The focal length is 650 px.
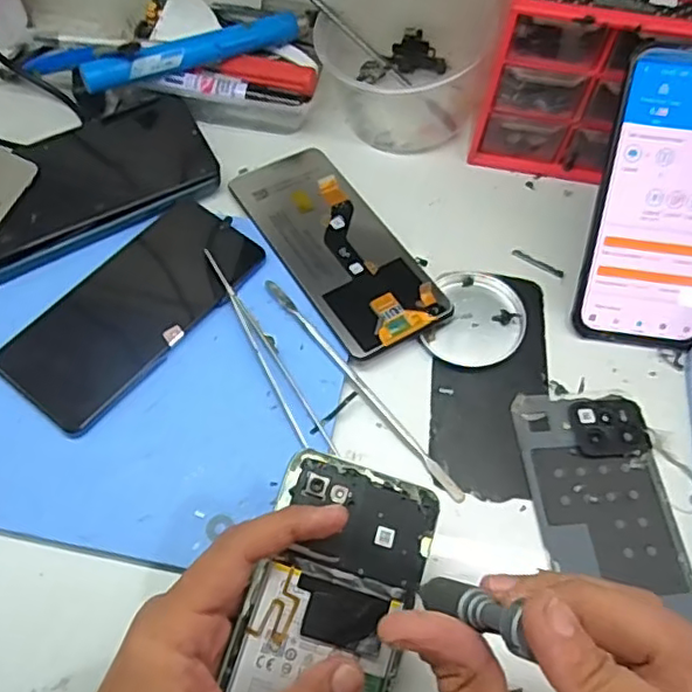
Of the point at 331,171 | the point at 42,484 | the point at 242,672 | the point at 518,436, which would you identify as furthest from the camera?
the point at 331,171

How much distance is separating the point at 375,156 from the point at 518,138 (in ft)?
0.34

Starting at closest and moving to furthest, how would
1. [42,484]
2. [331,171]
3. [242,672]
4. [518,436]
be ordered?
[242,672] < [42,484] < [518,436] < [331,171]

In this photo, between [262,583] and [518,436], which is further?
[518,436]

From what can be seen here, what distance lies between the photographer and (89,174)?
44.6cm

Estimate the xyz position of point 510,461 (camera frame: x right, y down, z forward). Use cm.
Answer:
(9.1, 6.4, 36.2)

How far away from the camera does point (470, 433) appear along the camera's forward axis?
37.0cm

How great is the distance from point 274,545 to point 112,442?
13.0 cm

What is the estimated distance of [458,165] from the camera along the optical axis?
1.544 feet

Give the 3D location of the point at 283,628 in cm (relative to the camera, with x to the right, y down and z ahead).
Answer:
(-2.7, 12.2, 27.8)

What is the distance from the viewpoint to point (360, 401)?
37.4 centimetres

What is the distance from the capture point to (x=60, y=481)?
1.094 ft

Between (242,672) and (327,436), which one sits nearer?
(242,672)

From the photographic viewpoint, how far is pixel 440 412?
1.232 feet

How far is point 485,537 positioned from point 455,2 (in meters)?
0.37

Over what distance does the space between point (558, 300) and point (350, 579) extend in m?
0.23

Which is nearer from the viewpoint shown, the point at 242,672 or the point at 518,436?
the point at 242,672

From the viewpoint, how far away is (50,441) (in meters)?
0.34

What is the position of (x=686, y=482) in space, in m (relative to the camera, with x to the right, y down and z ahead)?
(0.188, 0.075, 0.362)

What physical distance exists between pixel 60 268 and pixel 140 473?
0.14 m

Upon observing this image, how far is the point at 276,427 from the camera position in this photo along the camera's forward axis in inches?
14.04

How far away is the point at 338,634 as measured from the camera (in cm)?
28.3

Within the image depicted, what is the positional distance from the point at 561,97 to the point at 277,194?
0.20m
